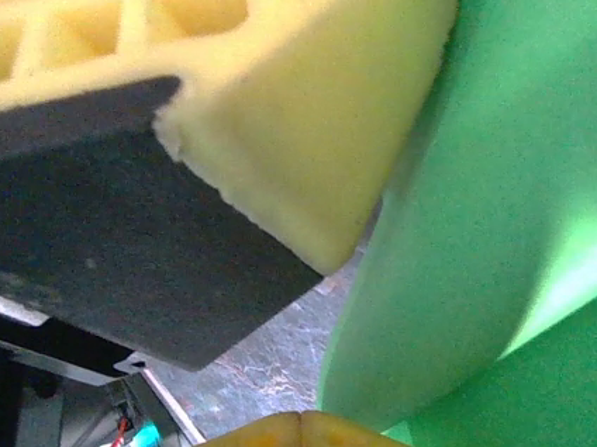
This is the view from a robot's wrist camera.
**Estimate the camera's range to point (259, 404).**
0.179 m

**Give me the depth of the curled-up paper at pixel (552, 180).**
0.063 m

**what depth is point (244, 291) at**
0.071 m

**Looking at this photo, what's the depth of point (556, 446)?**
0.075 m

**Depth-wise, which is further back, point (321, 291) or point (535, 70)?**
point (321, 291)

